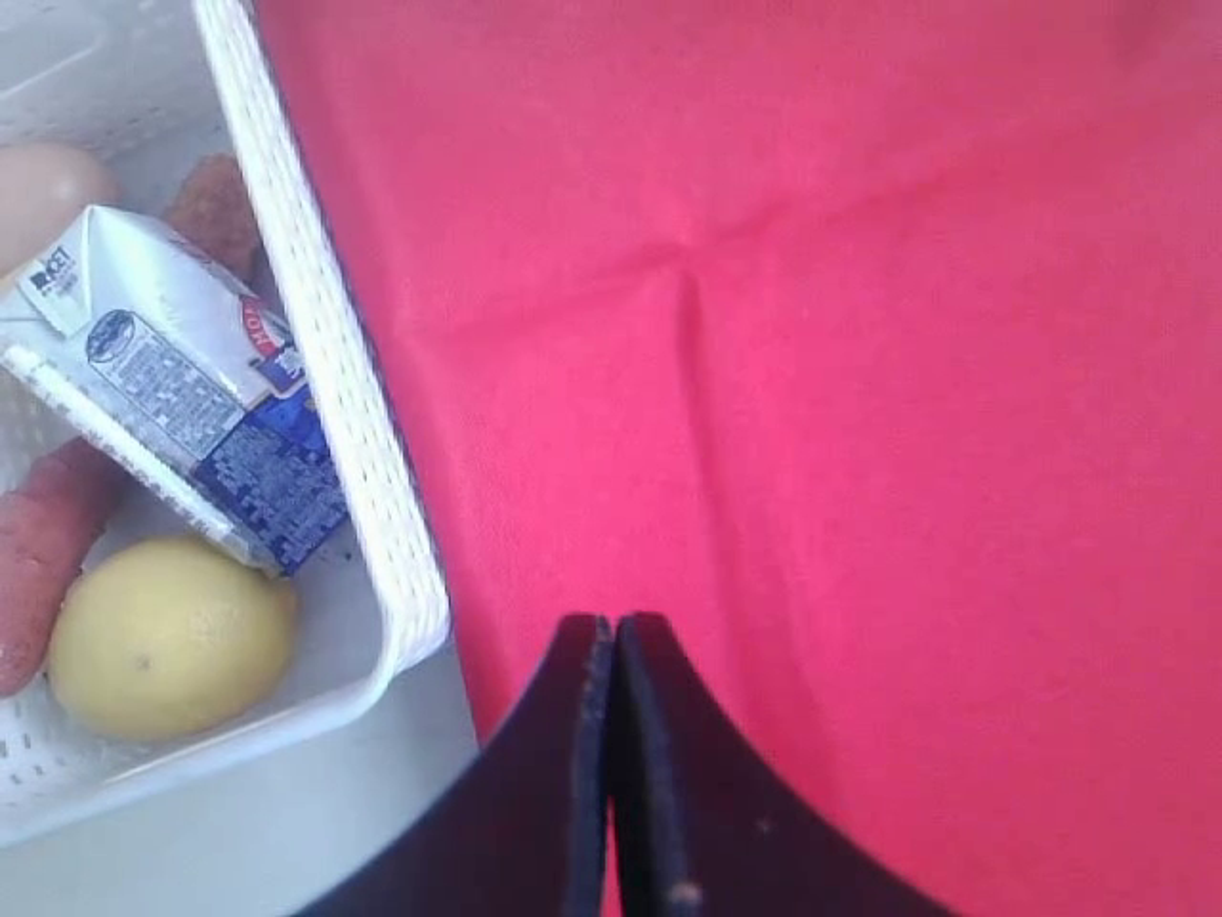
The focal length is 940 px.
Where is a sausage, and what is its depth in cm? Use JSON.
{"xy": [39, 554], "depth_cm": 26.6}
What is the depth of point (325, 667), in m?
0.29
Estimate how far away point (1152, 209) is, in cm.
25.9
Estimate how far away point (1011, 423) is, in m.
0.26
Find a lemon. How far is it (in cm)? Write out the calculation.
Location: (168, 637)
Endpoints: (68, 596), (270, 695)
Apparent span = sqrt((270 - 68)^2 + (695 - 596)^2) = 225 px
Real span ≈ 6.0 cm
Depth = focal length * real span / apparent span = 940 * 6.0 / 225 = 25.1 cm
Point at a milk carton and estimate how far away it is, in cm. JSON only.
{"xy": [182, 390], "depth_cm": 24.7}
